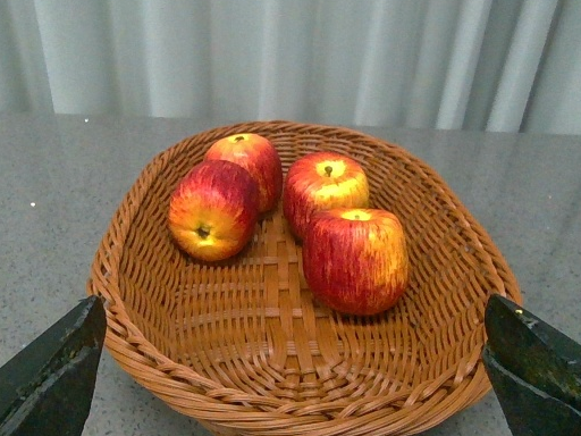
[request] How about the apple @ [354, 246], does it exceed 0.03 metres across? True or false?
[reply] true
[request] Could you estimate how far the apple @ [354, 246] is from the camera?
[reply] 263 millimetres
